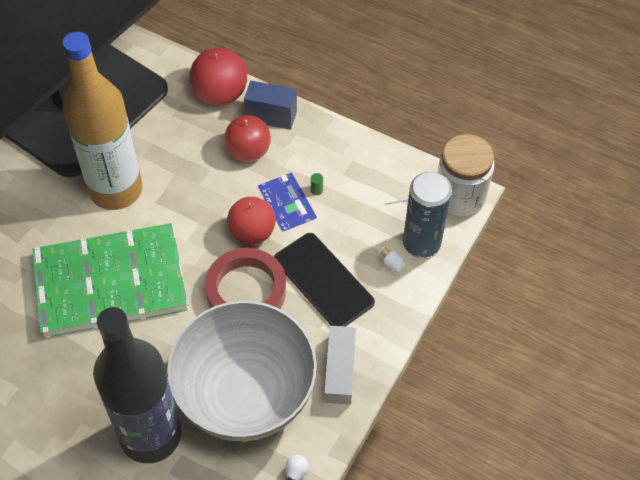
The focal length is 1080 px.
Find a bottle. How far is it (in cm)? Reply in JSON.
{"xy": [135, 391], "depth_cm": 113.9}
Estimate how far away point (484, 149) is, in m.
1.430
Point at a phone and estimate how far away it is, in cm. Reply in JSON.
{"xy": [324, 280], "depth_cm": 143.0}
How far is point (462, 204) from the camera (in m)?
1.463
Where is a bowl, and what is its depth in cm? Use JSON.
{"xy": [242, 370], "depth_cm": 136.5}
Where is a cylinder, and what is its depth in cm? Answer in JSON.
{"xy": [316, 184], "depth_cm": 148.8}
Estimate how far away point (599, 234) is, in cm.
234.4
